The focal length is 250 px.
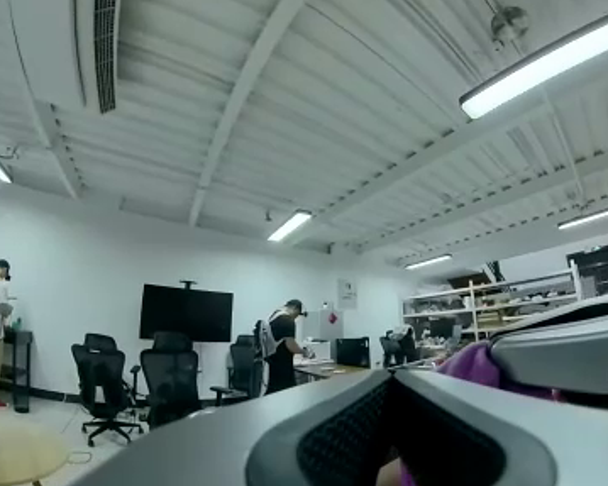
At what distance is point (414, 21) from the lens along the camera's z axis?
1297 mm

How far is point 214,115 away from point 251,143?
1.511 feet

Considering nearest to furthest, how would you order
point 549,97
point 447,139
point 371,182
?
point 549,97
point 447,139
point 371,182

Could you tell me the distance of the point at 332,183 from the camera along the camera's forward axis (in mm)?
3171

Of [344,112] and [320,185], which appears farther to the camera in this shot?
[320,185]

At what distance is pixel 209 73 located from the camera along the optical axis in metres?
1.923

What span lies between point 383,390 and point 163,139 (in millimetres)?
3190

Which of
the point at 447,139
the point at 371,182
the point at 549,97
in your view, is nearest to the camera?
the point at 549,97

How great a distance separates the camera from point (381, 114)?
6.915 feet

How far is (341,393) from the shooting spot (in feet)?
0.278

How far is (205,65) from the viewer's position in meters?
1.853

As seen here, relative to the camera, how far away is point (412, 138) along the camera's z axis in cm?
230.6

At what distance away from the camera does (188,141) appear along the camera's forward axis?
2651mm

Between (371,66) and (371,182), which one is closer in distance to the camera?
(371,66)

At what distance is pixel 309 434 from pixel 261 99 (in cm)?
246.8

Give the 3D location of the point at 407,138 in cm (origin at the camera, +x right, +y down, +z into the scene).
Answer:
(99.5, -107.9, 231.7)

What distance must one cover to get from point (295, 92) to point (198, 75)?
81.8cm

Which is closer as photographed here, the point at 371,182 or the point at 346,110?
the point at 346,110

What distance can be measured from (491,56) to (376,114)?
1.107 m

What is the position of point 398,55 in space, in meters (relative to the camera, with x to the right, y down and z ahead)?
(0.621, -1.426, 1.564)

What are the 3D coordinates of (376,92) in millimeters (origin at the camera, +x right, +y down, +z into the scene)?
(549, -1282, 1912)

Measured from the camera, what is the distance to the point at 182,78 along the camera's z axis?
196.8cm

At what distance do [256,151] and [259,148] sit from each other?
0.247ft
